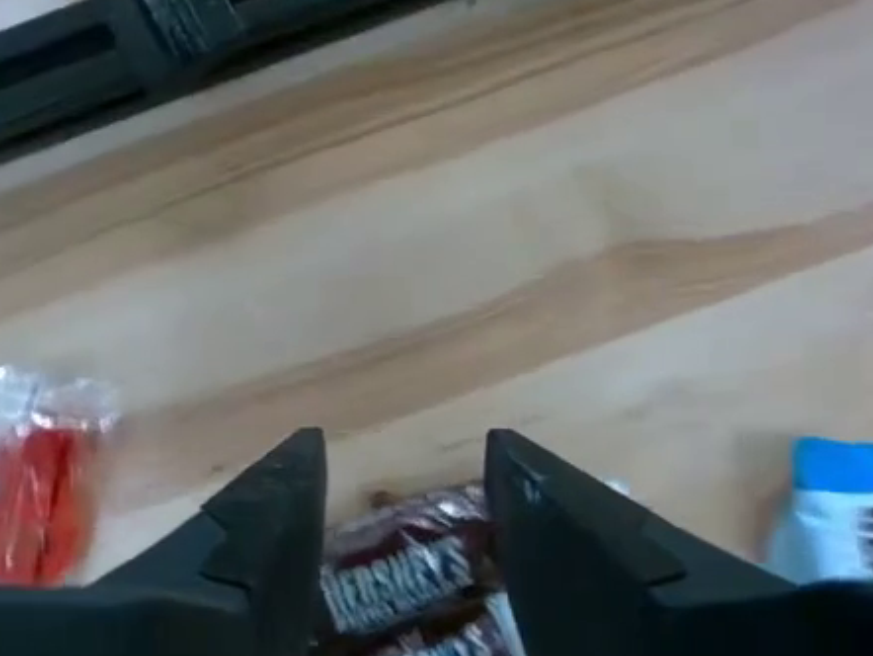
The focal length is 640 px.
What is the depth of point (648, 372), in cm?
16.6
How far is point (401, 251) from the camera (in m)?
0.166
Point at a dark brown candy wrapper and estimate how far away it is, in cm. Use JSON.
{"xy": [409, 566], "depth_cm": 15.3}
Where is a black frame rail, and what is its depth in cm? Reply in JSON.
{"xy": [127, 50], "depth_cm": 13.8}
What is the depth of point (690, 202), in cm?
16.6
